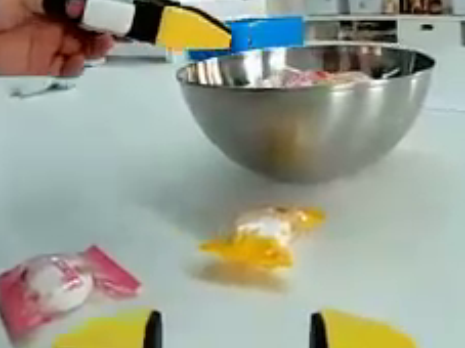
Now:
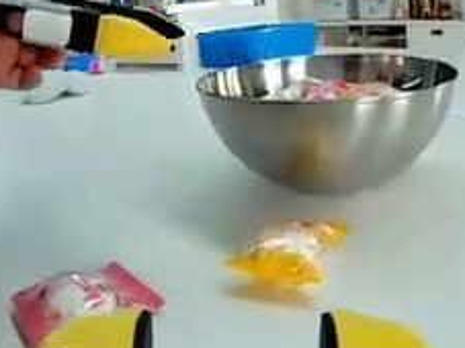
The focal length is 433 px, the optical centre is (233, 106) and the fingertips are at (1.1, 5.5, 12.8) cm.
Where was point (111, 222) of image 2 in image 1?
[93, 207]
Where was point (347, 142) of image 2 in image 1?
[323, 129]
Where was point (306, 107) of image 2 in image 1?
[282, 94]
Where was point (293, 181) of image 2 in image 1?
[271, 169]
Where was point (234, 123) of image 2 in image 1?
[213, 111]
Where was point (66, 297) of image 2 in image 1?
[46, 279]
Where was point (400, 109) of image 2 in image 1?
[376, 96]
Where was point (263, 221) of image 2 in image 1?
[240, 207]
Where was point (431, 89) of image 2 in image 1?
[407, 77]
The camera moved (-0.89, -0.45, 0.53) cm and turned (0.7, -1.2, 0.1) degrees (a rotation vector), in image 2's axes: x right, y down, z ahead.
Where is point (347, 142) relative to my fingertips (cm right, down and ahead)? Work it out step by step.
Match in image 1: (323, 129)
Lens distortion: too large to triangulate
Estimated depth ~ 24.8 cm
Right of the camera ~ 6.7 cm
Down from the camera ~ 2.1 cm
Offset = (right, down, depth) - fingertips = (6.7, 2.1, 24.8) - (1.1, 5.5, 12.8) = (5.6, -3.4, 12.0) cm
Between the fingers? no
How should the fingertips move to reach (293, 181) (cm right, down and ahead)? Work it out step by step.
Match in image 1: (271, 169)
Lens distortion: too large to triangulate
Estimated depth ~ 28.5 cm
Right of the camera = (x - centre x) * depth / focal length = (293 - 233) * 28.5 / 433 = 3.9 cm
Down from the camera = (y - centre y) * depth / focal length = (181 - 106) * 28.5 / 433 = 4.9 cm
Offset = (right, down, depth) - fingertips = (3.9, 4.9, 28.5) - (1.1, 5.5, 12.8) = (2.8, -0.6, 15.7) cm
Between the fingers? no
